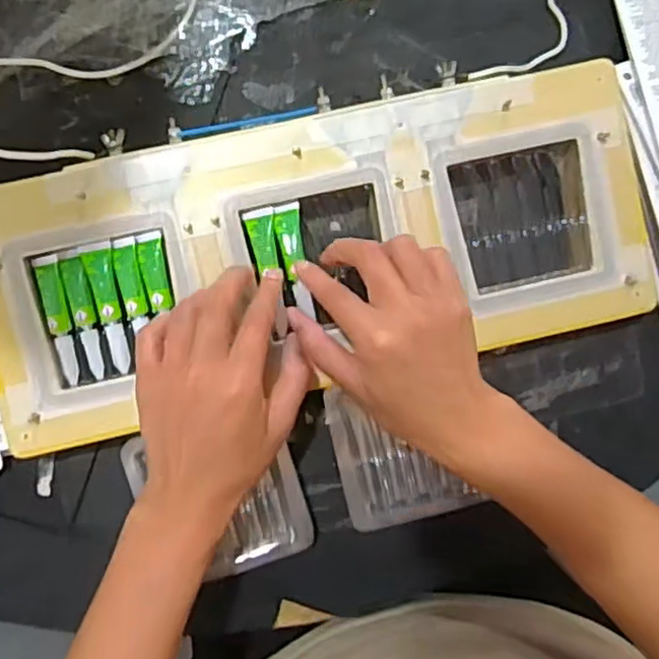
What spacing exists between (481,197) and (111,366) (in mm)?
263

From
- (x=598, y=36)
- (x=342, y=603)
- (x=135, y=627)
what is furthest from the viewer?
(x=342, y=603)

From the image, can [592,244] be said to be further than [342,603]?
No

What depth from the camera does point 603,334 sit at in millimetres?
502

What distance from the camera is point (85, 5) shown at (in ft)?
1.432

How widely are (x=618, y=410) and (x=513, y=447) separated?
0.490ft

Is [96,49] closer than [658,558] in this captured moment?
No

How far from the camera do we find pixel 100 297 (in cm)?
42.8

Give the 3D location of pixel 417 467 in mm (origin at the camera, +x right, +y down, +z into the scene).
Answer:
(61, 95, 486)

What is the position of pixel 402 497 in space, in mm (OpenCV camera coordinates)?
(50, 115, 486)

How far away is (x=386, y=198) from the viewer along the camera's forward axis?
0.434 m

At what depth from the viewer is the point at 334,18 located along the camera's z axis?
450 mm

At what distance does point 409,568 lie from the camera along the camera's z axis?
0.519m

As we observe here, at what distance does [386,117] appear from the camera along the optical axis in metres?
0.430

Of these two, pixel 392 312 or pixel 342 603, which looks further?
pixel 342 603

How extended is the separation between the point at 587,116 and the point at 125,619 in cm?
40.2

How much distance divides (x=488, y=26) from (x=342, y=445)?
0.304m

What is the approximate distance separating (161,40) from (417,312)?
9.80 inches

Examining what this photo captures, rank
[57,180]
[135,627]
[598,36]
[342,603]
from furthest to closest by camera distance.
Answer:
[342,603] → [598,36] → [57,180] → [135,627]

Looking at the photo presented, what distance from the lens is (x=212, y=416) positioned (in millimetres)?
371

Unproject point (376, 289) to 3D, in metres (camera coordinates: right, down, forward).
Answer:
(0.026, -0.023, 0.385)

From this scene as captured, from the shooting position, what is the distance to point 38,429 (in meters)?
0.433

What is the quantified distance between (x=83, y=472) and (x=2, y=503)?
2.22 inches
